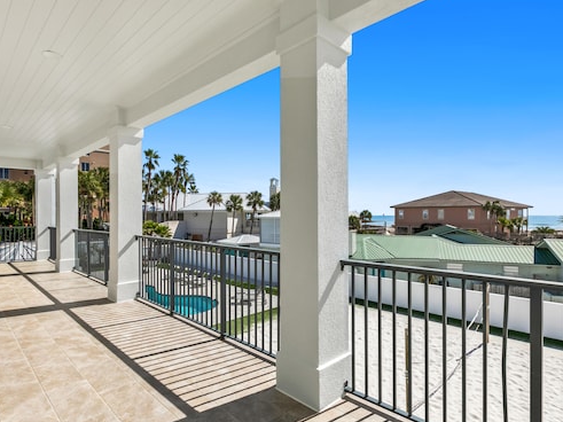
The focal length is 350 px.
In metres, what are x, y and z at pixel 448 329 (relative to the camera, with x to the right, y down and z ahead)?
(4.36, 3.11, 9.29)

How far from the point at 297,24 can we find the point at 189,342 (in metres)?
2.89

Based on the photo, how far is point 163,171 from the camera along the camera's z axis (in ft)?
106

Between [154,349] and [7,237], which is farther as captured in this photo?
[7,237]

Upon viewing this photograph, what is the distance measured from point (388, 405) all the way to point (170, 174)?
107ft

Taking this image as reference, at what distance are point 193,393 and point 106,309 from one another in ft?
9.11

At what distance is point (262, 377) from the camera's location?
8.70ft

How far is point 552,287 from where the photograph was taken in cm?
157

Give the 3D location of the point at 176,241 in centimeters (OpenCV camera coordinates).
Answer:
(-130, 38, 428)

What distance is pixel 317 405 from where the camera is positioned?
2207 millimetres

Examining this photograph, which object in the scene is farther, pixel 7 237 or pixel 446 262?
pixel 446 262

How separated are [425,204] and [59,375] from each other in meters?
40.3

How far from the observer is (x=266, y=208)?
39.5 m

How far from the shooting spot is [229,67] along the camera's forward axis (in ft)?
10.1

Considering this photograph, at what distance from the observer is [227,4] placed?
256cm

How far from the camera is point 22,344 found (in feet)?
10.7

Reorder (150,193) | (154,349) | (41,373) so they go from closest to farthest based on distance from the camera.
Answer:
1. (41,373)
2. (154,349)
3. (150,193)

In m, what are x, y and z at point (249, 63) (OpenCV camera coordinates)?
(-0.27, -1.20, 2.89)

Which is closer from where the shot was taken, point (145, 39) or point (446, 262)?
point (145, 39)

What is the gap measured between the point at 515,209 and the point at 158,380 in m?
43.6

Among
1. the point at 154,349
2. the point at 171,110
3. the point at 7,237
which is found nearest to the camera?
the point at 154,349

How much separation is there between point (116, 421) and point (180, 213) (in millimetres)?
32429

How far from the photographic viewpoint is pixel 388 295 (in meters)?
11.0
